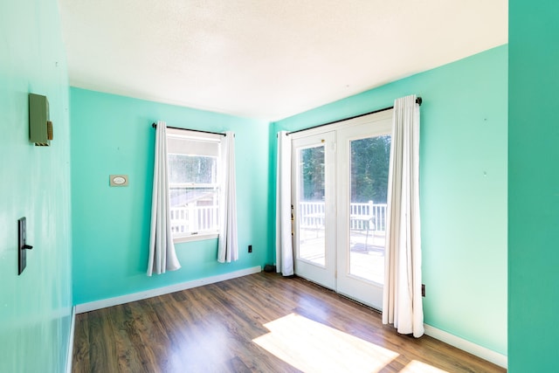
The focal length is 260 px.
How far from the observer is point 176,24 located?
1.73 meters

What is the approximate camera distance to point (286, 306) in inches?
116

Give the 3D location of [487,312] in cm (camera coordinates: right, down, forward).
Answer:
(166, 100, 204)

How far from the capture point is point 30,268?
0.76m

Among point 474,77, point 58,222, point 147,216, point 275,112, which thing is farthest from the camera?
point 275,112

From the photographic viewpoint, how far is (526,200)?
2.41 ft

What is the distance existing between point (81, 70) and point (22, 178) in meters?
2.30

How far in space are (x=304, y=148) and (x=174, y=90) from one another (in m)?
1.86

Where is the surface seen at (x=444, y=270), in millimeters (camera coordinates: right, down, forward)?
(1468, 748, 2287)

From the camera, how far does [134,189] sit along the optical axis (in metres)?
3.11

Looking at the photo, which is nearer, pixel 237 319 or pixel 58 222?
pixel 58 222

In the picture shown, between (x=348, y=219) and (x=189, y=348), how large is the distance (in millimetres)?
2112

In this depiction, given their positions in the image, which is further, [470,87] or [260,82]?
[260,82]

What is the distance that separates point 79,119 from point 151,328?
233 cm

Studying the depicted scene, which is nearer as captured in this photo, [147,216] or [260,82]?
[260,82]

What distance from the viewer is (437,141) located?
2314 mm

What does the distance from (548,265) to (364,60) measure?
2.00 metres

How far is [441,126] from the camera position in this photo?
228cm

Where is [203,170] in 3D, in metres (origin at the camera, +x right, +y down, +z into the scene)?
(-1.08, -0.22, 3.66)

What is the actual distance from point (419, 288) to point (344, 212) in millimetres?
1145

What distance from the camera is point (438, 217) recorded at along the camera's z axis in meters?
2.32

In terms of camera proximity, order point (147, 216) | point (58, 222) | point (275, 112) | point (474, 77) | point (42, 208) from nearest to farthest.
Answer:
point (42, 208) → point (58, 222) → point (474, 77) → point (147, 216) → point (275, 112)

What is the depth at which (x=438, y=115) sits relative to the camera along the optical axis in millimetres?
2301
